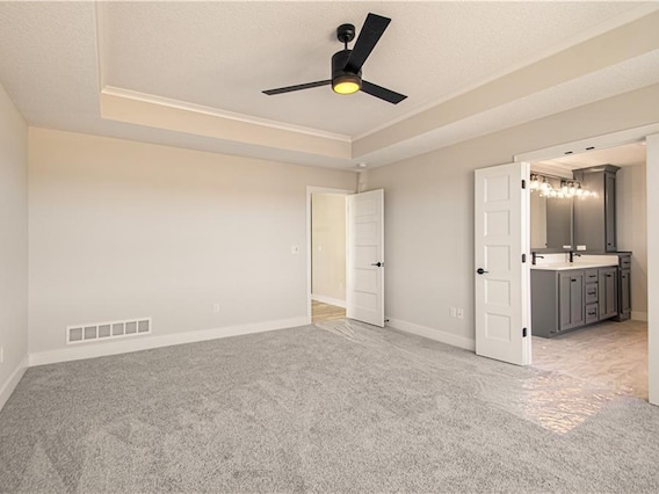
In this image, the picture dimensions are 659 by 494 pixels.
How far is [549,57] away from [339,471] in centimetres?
329

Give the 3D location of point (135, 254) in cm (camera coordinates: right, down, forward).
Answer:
(-231, 9, 421)

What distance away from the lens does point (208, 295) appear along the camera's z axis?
184 inches

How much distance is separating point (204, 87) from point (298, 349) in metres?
2.98

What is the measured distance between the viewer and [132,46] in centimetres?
270

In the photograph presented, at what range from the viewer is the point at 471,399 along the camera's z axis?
9.38 feet

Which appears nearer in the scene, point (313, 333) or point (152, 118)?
point (152, 118)

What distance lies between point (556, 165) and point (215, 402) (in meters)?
6.25

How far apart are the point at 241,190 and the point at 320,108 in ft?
5.52

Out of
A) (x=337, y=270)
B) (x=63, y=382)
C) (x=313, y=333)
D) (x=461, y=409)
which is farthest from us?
(x=337, y=270)

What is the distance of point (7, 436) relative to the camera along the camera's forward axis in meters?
2.28

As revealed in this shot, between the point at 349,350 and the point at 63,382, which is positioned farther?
the point at 349,350

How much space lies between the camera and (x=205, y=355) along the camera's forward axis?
13.0 ft

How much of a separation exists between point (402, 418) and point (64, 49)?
11.1 feet

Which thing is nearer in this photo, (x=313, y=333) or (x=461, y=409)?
(x=461, y=409)

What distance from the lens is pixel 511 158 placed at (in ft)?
12.5

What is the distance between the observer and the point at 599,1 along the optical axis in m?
2.26

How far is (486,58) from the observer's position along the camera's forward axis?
2.92 meters

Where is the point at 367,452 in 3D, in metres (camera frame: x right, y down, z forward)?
(0.23, 1.23, 2.13)

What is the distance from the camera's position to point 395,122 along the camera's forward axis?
4.35m

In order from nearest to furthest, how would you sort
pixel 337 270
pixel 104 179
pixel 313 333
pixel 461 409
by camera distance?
pixel 461 409 → pixel 104 179 → pixel 313 333 → pixel 337 270

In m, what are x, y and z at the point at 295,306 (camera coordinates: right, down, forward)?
(-0.52, 0.91, 5.41)

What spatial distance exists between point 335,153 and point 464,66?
7.40 feet
